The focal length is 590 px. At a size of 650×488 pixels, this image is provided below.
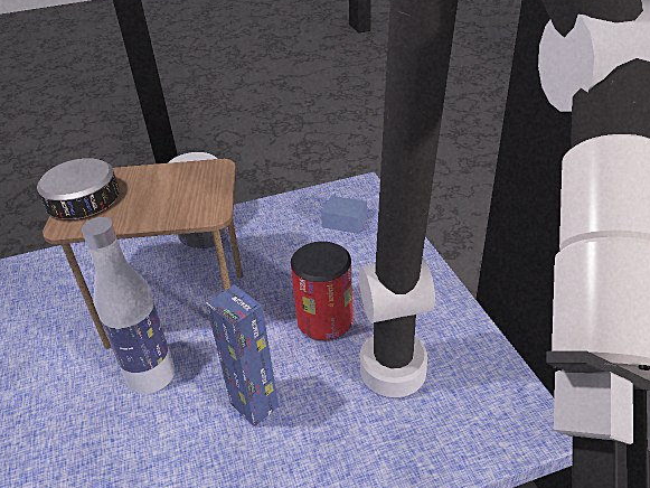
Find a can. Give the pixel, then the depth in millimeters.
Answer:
[322, 290], 694 millimeters

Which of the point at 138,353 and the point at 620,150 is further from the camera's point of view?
the point at 138,353

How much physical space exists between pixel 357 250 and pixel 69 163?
41.9cm

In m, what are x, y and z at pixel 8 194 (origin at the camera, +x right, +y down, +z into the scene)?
(-1.315, -0.207, 2.406)

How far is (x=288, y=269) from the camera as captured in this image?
0.865m

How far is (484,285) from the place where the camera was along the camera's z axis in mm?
1339

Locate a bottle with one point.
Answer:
(128, 312)

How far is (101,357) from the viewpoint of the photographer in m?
0.749

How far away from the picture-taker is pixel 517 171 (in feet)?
3.616

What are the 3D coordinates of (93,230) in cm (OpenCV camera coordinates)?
(-22.9, -1.4, 57.4)

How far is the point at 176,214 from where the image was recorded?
656mm

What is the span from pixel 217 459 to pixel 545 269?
0.724m

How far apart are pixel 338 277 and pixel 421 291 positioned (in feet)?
0.405

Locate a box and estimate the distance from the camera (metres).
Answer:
(244, 353), 0.587 metres

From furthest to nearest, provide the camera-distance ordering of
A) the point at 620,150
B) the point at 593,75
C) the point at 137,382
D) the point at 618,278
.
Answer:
the point at 137,382 > the point at 593,75 > the point at 620,150 > the point at 618,278

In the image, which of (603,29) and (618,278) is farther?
(603,29)

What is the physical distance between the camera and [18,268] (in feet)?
2.943

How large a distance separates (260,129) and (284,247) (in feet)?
6.313

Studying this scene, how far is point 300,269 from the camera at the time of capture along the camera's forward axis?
69.7 centimetres

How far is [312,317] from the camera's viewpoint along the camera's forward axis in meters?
0.726
